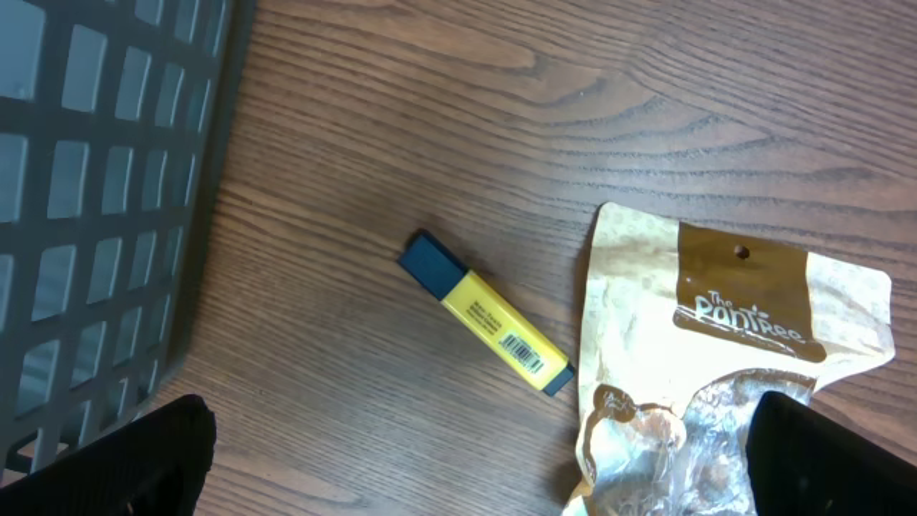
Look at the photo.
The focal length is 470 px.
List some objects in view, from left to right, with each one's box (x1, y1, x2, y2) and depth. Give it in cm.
gray plastic basket: [0, 0, 244, 483]; 16.2 cm
white plastic snack bag: [563, 204, 894, 516]; 22.6 cm

